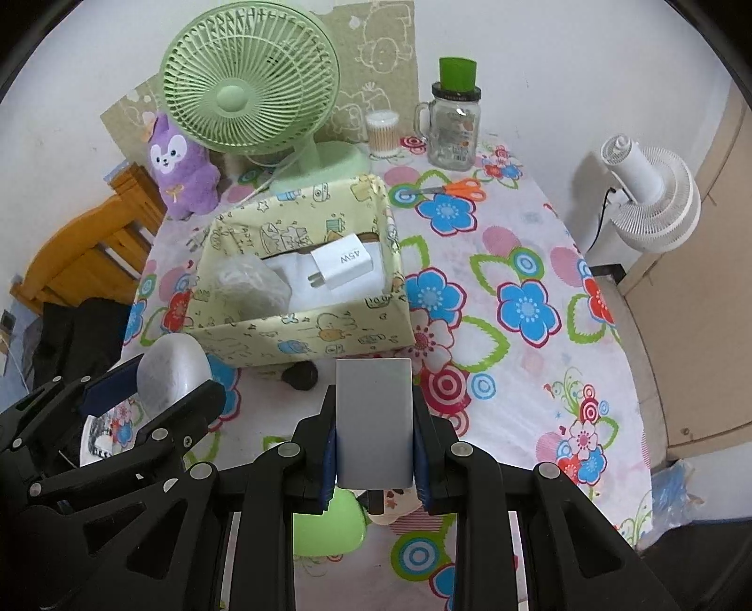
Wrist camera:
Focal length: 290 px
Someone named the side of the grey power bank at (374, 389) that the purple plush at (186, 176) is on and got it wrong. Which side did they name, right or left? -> right
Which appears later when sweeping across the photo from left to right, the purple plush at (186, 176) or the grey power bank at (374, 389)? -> the grey power bank
